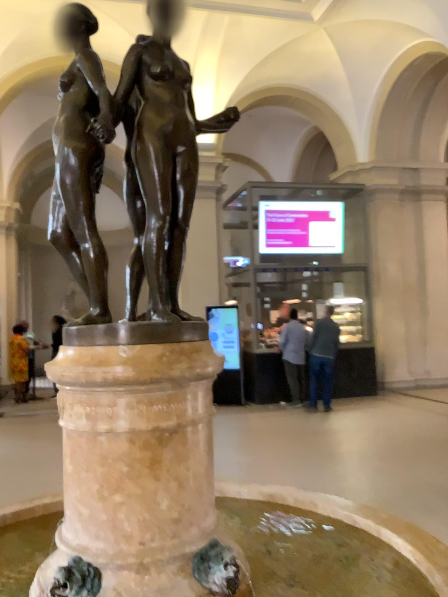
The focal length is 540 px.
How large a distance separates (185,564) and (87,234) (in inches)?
37.2

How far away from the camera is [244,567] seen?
1.56 metres

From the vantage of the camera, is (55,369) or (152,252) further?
(152,252)

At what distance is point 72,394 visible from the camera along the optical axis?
1.47 m

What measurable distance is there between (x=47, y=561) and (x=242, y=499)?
1.13m

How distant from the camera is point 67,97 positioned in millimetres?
1562

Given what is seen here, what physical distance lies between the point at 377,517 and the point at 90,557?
1122 millimetres

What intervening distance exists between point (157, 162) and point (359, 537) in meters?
1.52

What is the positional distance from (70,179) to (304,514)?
5.30ft

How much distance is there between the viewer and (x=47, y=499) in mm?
2298

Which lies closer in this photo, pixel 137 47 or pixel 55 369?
pixel 55 369

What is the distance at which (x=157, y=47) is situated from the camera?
156 cm

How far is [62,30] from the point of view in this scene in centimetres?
162

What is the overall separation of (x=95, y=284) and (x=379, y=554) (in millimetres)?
1328

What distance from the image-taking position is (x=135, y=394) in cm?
143

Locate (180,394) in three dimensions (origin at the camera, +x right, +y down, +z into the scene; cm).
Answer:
(-12, 26, 147)

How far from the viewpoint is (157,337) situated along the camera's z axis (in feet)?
4.80

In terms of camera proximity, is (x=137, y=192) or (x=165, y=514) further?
(x=137, y=192)

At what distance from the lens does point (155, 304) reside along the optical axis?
5.12ft

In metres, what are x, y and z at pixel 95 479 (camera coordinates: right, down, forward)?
(-0.34, 0.48, 1.44)

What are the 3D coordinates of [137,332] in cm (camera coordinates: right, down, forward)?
(-23, 9, 145)
